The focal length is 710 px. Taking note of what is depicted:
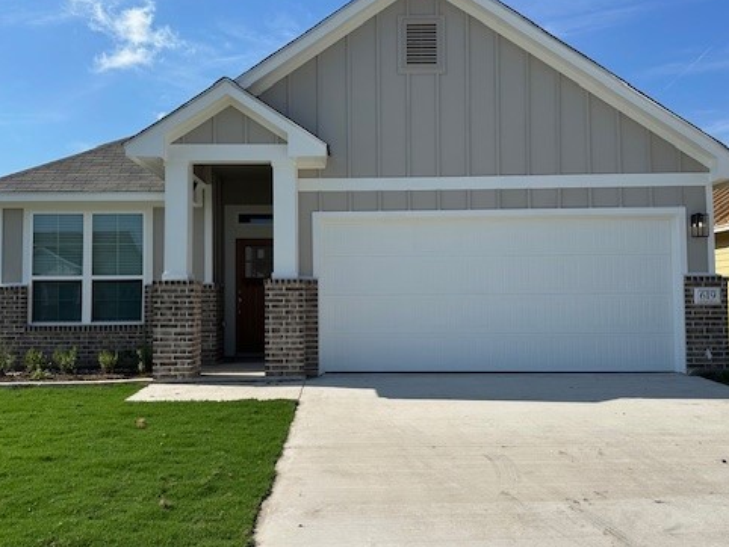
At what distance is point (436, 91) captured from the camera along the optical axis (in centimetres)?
1073

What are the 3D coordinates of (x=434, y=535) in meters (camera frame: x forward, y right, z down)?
(4.42, 0.43, 1.62)

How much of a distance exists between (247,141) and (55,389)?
13.9 ft

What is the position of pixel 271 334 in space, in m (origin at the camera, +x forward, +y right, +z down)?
(9.86, -1.30, 0.85)

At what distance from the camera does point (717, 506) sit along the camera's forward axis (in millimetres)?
4911

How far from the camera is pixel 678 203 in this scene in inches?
419

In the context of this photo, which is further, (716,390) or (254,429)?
(716,390)

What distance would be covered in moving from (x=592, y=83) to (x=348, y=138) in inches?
146

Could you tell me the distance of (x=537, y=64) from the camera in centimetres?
1079

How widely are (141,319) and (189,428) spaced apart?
5387mm

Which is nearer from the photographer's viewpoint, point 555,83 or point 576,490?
point 576,490

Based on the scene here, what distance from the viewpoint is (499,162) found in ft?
35.0

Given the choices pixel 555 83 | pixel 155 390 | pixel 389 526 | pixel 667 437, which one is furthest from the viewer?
pixel 555 83

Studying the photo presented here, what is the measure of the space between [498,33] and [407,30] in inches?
54.2

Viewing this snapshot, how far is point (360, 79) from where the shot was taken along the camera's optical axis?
1078 centimetres

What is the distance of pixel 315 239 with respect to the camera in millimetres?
10562

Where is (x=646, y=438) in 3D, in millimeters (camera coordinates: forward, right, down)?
(6776, 2662, 1563)

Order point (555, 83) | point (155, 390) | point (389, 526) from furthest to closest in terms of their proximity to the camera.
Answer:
point (555, 83) → point (155, 390) → point (389, 526)

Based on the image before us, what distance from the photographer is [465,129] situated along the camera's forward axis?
1067 cm

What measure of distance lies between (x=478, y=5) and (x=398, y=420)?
21.5 ft

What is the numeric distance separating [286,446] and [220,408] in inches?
65.7

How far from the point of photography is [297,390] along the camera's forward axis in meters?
9.19

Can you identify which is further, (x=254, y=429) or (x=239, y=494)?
(x=254, y=429)
